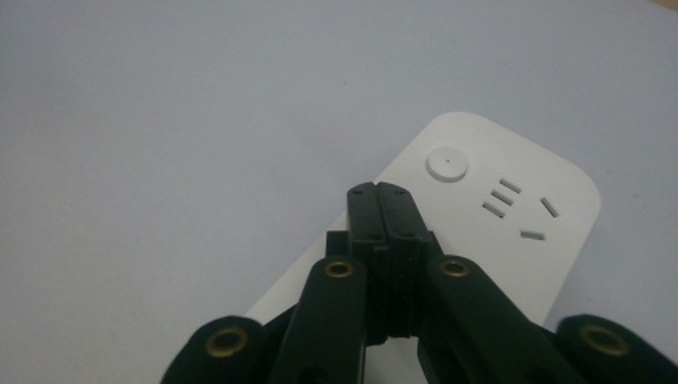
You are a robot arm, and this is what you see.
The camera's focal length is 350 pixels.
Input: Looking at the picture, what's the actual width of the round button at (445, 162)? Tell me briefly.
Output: Close to 1.4 cm.
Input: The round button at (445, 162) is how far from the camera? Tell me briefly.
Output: Roughly 12.3 cm.
